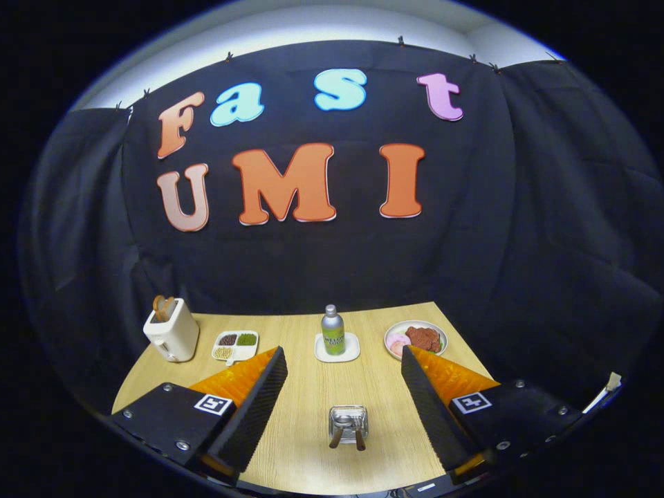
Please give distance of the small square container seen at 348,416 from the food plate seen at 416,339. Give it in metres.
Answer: About 0.366 m
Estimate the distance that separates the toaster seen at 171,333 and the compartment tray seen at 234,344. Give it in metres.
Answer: About 0.218 m
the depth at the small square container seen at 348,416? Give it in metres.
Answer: About 0.303 m
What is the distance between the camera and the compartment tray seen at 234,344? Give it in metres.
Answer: About 0.629 m
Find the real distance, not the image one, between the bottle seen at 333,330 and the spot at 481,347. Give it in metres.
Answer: About 0.838 m
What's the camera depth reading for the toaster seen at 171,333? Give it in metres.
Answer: About 0.496 m
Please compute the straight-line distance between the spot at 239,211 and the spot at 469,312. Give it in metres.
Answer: About 1.054 m
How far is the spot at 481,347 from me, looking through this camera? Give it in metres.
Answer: About 0.831 m
